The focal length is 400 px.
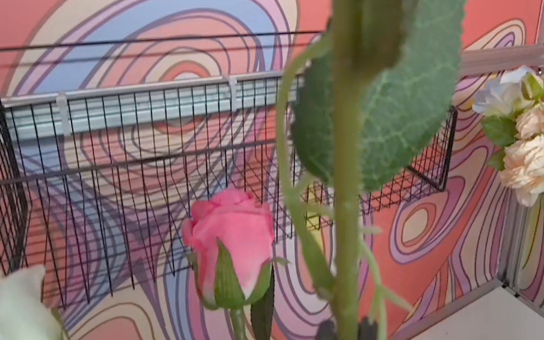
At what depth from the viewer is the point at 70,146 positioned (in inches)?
17.21

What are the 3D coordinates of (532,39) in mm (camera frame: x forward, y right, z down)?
(633, 466, -217)

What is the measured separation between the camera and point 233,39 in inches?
18.14

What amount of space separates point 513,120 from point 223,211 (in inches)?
16.75

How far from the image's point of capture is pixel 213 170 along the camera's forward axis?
0.507m

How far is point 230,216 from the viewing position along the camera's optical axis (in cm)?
23.2

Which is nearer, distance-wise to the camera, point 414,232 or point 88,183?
point 88,183

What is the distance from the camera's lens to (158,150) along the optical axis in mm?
473

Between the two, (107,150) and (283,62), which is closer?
(107,150)

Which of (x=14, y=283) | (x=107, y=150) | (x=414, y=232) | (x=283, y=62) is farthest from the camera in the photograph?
(x=414, y=232)

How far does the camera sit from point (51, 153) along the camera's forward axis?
0.433m

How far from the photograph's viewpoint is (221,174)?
0.513m

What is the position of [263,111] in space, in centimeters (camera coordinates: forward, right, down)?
(50.3, -0.6, -7.1)

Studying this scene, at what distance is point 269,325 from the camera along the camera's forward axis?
0.821 ft

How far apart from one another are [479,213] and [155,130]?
0.614 m

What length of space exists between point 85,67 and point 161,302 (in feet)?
0.899

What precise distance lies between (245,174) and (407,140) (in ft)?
1.473

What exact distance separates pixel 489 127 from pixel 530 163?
0.315 feet

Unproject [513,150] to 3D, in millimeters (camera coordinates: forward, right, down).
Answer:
(432, 283, -21)

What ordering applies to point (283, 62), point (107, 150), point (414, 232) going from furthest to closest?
point (414, 232), point (283, 62), point (107, 150)

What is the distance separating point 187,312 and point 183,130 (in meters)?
0.223

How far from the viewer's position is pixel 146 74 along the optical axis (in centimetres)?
44.0
